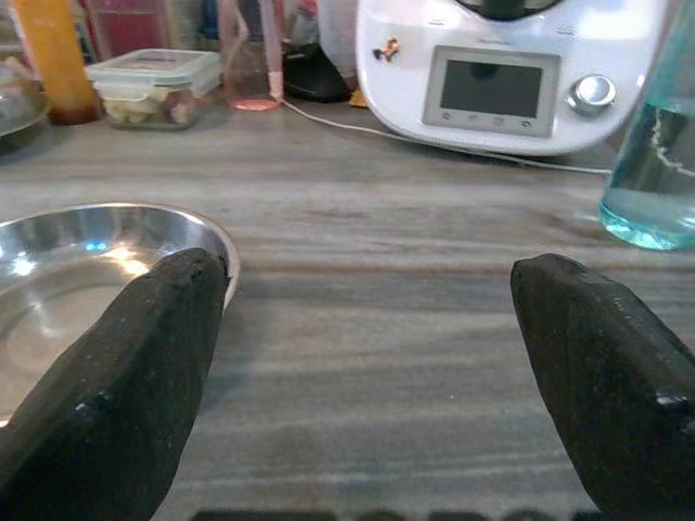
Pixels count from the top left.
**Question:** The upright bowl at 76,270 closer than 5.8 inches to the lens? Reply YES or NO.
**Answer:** NO.

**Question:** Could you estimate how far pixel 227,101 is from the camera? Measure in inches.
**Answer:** Approx. 21.5 inches.

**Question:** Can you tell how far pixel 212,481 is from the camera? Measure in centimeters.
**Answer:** Approx. 15.8 centimeters.

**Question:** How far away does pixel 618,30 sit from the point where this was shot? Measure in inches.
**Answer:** Approx. 16.1 inches.

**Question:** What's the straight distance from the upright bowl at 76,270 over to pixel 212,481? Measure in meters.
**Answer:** Approx. 0.151 meters.

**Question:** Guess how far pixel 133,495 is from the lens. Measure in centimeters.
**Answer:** Approx. 6.2 centimeters.

